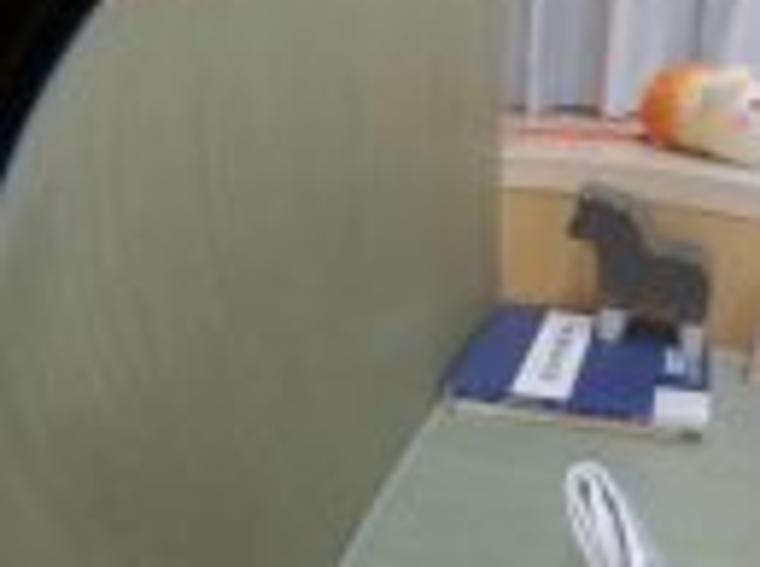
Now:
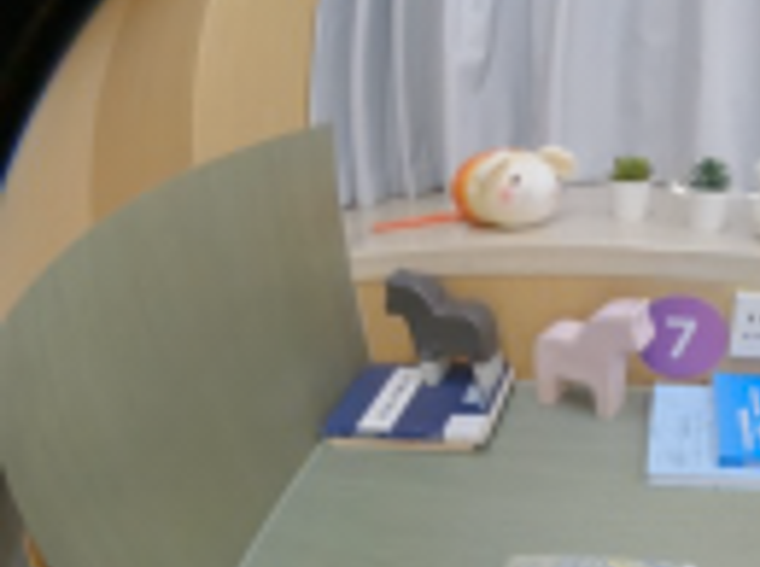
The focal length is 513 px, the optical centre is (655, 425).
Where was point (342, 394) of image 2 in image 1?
[472, 339]
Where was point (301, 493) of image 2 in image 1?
[420, 479]
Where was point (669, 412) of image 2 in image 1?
out of view
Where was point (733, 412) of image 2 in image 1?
out of view
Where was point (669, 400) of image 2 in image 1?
out of view
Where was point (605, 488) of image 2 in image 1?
out of view
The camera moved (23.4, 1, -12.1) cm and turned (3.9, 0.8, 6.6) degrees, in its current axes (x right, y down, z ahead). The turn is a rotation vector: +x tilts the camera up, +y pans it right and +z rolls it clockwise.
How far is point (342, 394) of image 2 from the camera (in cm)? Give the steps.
Match in image 1: (472, 339)
Lens distortion: too large to triangulate
Depth by eye ≈ 61.9 cm
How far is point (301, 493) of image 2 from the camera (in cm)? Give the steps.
Match in image 1: (420, 479)
Lens distortion: too large to triangulate
Depth by eye ≈ 49.9 cm
